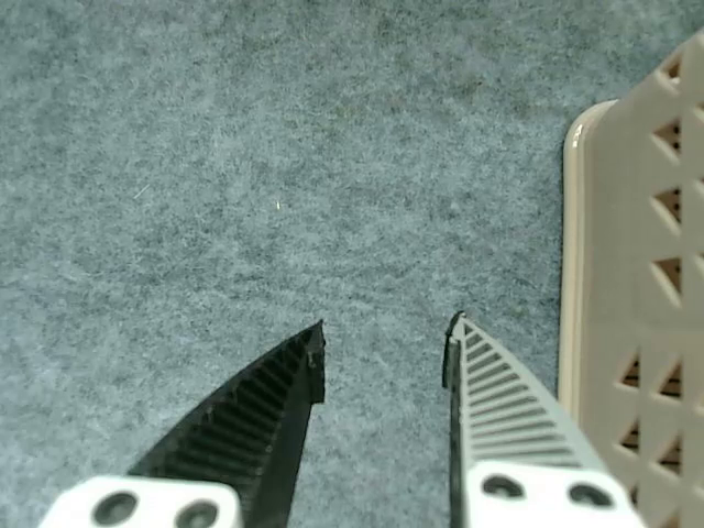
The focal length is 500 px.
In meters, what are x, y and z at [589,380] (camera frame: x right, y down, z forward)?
(0.067, 0.032, 0.140)

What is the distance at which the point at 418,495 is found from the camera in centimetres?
14.8

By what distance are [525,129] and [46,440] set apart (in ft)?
0.58

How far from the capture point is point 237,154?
0.16m

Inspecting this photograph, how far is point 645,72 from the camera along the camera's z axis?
16.1 centimetres

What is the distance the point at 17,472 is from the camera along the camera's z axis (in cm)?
14.9

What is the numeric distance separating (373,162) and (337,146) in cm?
1.3

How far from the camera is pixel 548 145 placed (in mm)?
159

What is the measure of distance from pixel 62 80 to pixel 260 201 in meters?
0.08

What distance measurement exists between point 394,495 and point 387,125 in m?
0.11

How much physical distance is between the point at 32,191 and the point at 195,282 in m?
0.06

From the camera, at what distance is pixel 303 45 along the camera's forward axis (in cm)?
16.2

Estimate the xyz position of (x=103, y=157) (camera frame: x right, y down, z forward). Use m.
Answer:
(-0.078, -0.034, 0.158)

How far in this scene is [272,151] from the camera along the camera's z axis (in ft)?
0.52

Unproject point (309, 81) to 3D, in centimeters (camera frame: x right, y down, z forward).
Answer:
(-1.3, -5.9, 16.0)

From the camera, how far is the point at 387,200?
0.16 m

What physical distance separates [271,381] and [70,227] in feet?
0.31

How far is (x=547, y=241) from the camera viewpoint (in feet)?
0.51
